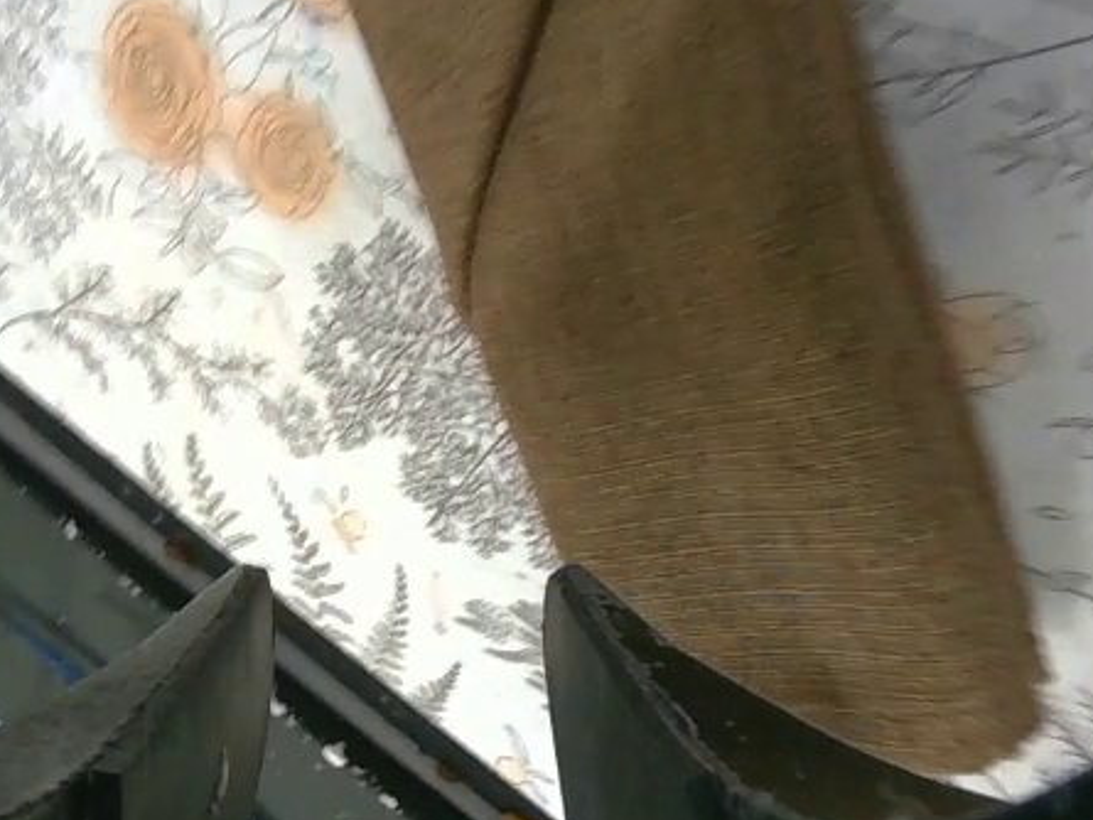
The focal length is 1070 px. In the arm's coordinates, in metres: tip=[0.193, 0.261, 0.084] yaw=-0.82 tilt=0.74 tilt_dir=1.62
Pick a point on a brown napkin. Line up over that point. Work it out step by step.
Brown napkin: pixel (600, 6)
Spot straight below the gripper: (602, 440)
Gap right in the image ≈ -0.005 m
Gap up in the image ≈ 0.074 m
Image right, in the arm's axes = (cos(yaw), sin(yaw)) = (cos(-0.82), sin(-0.82)) = (0.682, -0.731)
Image up, in the arm's axes = (-sin(yaw), cos(yaw)) = (0.731, 0.682)
Move = gap right × image right + gap up × image up = -0.005 × (0.682, -0.731) + 0.074 × (0.731, 0.682) = (0.051, 0.054) m
Goal = tip + move = (0.193, 0.261) + (0.051, 0.054) = (0.244, 0.315) m
Distance to move = √(0.051² + 0.054²) = 0.074 m
Lined up already (within 0.02 m)? 0.074 ≥ 0.02, so no
